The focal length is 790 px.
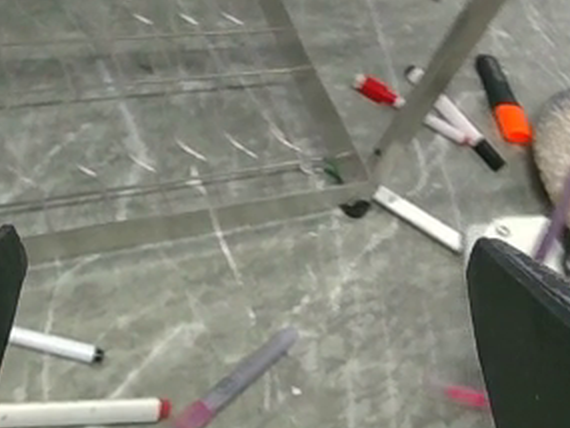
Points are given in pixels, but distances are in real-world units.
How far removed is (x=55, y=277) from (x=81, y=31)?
22.0 centimetres

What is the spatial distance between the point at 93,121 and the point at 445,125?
30.2 cm

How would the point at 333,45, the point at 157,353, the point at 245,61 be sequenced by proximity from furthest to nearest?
the point at 333,45, the point at 245,61, the point at 157,353

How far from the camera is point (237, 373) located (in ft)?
1.53

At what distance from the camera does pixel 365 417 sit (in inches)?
19.12

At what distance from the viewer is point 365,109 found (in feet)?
2.15

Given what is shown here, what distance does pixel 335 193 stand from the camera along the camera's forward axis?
1.830 ft

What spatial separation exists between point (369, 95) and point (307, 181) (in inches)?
4.84

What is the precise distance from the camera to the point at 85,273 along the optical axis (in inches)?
18.68

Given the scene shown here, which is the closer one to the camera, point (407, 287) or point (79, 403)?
point (79, 403)

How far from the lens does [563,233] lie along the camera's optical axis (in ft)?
2.12

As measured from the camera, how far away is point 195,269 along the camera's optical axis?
1.655 ft

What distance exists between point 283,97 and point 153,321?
235 millimetres

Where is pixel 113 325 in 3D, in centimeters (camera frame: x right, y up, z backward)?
(-10.1, -6.4, -46.2)

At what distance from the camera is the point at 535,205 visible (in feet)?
2.16

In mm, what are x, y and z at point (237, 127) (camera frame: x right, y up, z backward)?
(-37, 66, -591)

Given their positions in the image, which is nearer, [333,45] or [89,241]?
[89,241]

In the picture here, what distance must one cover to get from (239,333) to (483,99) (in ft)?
1.19

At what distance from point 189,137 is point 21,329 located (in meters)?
0.20

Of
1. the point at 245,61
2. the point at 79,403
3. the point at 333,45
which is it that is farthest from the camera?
the point at 333,45

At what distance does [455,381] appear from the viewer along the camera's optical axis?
0.53m

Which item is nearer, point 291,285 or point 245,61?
point 291,285

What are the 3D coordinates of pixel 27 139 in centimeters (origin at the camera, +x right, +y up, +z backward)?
(-17.2, 5.0, -51.7)
